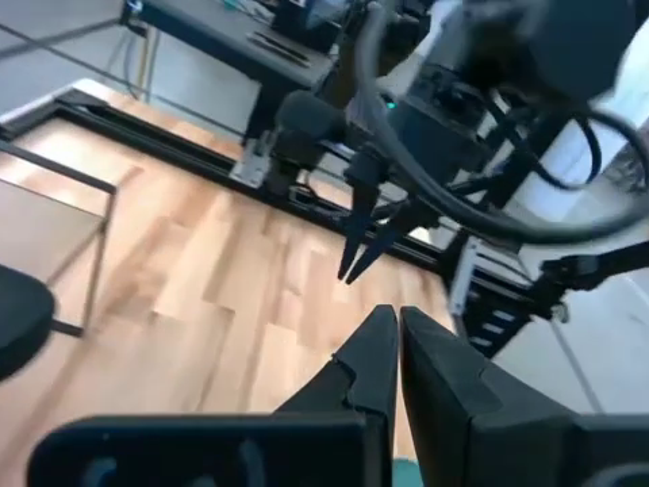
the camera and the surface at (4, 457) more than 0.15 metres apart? Yep.
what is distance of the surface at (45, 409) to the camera 0.401 metres.
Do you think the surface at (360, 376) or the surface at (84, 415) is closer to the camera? The surface at (360, 376).
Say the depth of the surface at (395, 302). 0.776 metres.
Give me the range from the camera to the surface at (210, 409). 0.472 metres.
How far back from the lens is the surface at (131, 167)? 0.759 metres.
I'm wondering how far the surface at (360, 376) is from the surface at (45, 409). 0.435 metres.
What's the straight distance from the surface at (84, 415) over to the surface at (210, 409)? 0.116 metres.
